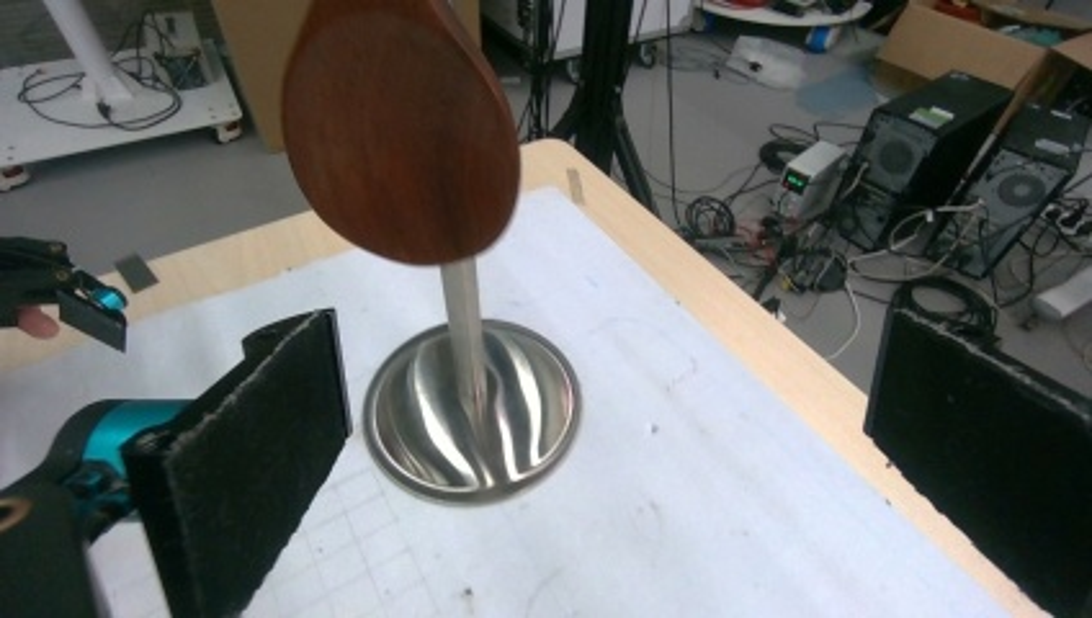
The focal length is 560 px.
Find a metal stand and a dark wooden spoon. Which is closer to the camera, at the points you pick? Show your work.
Metal stand: at (472, 402), depth ≈ 36.8 cm
Dark wooden spoon: at (395, 117), depth ≈ 16.7 cm
Comparison: 16.7 < 36.8
Closer to the camera: dark wooden spoon
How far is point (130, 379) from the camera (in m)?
0.39
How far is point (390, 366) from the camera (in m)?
0.40
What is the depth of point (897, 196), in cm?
138.0
